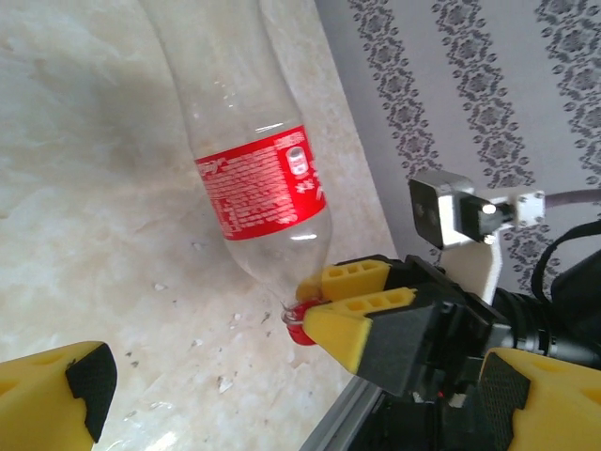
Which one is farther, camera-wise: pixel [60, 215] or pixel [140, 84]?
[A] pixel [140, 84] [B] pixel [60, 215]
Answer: [A]
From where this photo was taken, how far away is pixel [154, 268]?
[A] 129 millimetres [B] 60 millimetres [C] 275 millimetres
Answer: [C]
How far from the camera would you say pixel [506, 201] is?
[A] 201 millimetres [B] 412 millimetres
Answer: [A]
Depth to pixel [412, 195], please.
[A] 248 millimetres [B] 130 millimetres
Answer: [A]
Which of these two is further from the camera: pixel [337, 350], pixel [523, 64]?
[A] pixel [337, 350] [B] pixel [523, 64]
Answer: [B]
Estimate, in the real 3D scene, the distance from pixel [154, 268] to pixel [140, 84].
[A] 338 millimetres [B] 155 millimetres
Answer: [B]
